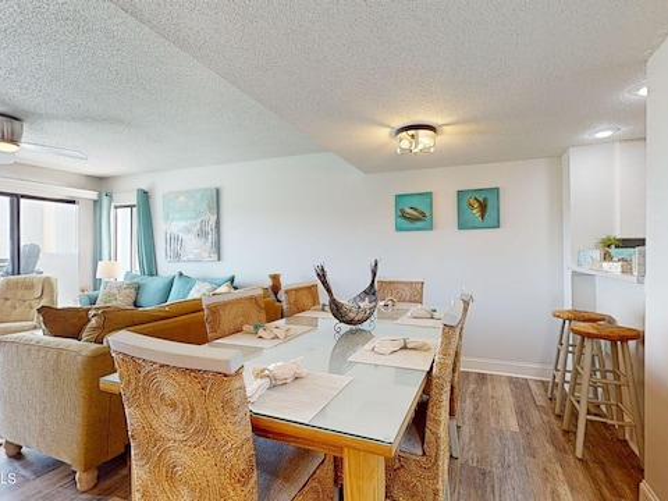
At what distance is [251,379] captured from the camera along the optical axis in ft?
3.97

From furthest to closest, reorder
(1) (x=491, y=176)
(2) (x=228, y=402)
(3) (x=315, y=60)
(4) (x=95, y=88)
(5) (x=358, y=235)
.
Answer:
(5) (x=358, y=235), (1) (x=491, y=176), (4) (x=95, y=88), (3) (x=315, y=60), (2) (x=228, y=402)

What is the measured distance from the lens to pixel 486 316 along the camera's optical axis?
3268mm

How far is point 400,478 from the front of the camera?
1159mm

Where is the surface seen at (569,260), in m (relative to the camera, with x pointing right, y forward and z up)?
(2.11, 2.74, -0.09)

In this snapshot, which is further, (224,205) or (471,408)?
(224,205)

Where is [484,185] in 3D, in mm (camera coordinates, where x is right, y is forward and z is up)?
(1582, 3266, 671)

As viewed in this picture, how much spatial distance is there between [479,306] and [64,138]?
473 centimetres

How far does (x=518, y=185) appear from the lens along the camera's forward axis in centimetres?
314

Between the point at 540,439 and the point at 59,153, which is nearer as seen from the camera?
the point at 540,439

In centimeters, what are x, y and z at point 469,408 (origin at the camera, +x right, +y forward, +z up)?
(109, 252, -126)

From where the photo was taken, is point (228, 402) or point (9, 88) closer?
point (228, 402)

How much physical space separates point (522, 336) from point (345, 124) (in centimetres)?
265

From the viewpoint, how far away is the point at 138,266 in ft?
17.6

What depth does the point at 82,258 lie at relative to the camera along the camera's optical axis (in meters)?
5.38

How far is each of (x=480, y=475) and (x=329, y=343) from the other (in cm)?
114

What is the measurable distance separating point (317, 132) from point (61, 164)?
14.4 ft

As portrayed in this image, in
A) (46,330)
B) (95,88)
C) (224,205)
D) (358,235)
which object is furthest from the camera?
(224,205)

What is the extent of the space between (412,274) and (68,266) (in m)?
5.24

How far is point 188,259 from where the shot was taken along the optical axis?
4.89 metres

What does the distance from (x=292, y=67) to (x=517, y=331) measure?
3088 mm

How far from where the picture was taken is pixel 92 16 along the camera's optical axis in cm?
173

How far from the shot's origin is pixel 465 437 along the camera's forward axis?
6.96 feet
